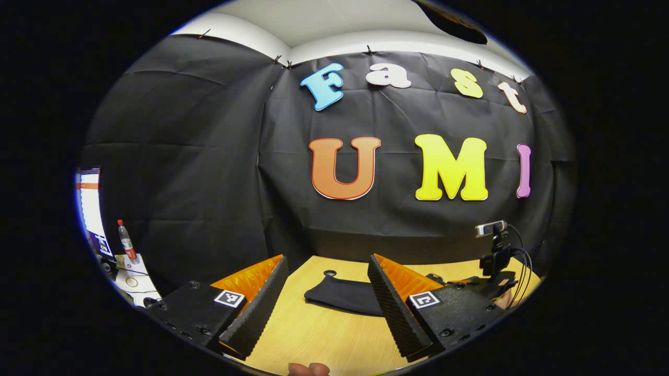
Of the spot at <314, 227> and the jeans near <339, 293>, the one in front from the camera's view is the jeans near <339, 293>.
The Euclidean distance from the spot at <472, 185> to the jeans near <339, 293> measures 711 mm.
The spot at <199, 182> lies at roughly 516 mm from the camera.
